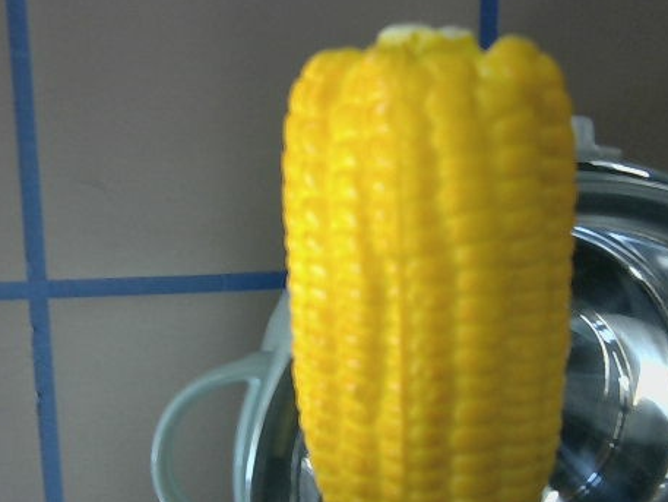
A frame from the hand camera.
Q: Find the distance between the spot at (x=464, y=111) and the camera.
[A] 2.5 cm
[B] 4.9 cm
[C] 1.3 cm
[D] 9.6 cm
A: [D] 9.6 cm
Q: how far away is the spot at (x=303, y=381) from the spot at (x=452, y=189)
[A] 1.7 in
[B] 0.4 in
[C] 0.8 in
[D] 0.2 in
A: [A] 1.7 in
